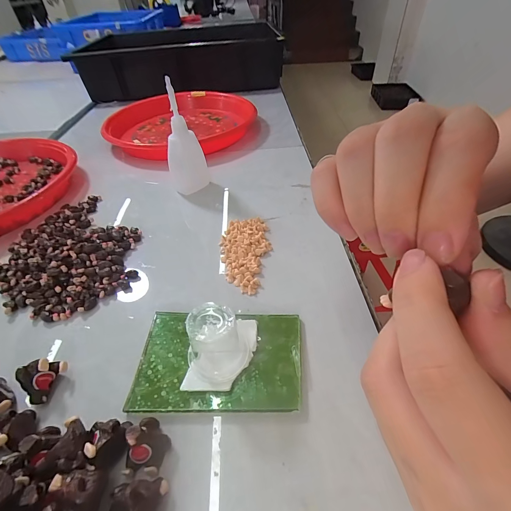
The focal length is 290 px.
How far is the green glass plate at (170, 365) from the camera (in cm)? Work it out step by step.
Edge pixels: (138, 365), (301, 364)
True size: about 10.6 cm
Apparent size = sqrt((301 - 138)^2 + (365 - 364)^2) = 163 px
Distance = focal length * true size / apparent size = 290 * 10.6 / 163 = 18.9 cm
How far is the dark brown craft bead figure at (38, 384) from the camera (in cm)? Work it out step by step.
Edge pixels: (15, 370), (66, 370)
True size: about 3.1 cm
Apparent size = 66 - 15 = 51 px
Distance = focal length * true size / apparent size = 290 * 3.1 / 51 = 17.6 cm
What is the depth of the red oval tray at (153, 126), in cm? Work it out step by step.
Edge pixels: (101, 135), (258, 115)
True size: about 26.5 cm
Apparent size = sqrt((258 - 101)^2 + (135 - 115)^2) = 158 px
Distance = focal length * true size / apparent size = 290 * 26.5 / 158 = 48.6 cm
